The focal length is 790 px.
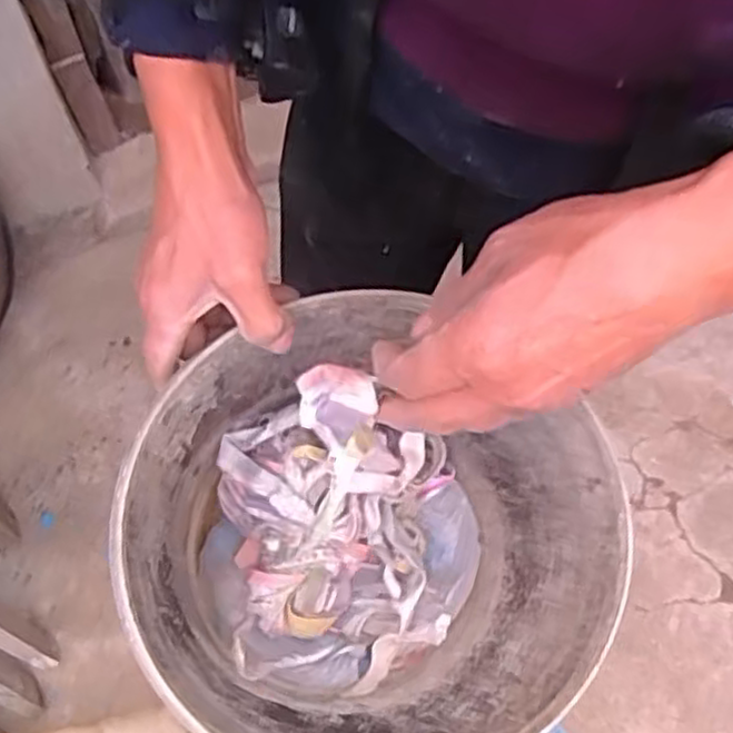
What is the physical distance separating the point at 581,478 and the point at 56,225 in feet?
3.822

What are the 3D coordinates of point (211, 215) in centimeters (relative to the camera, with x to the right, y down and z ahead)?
(-8.3, -7.4, 42.2)

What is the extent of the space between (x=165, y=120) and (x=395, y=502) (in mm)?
368

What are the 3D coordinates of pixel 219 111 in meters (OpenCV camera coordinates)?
(-0.079, -0.127, 0.433)

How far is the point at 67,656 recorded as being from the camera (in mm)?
1139

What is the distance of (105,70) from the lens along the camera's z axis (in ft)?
4.571

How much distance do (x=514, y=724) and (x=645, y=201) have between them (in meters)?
0.307

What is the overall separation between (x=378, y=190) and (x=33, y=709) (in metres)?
0.927

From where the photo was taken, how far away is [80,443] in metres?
1.295

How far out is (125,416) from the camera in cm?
131.9

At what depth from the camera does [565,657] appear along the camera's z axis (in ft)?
1.569

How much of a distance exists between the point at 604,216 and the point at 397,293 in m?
0.176

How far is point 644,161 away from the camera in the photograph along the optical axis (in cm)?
47.9

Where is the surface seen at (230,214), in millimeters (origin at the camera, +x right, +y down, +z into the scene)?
(-74, -75, 426)

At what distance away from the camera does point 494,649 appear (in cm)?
57.7

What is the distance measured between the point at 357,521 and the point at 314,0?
0.362 meters

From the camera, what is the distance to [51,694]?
1.115 metres

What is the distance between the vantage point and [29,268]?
1.382 meters
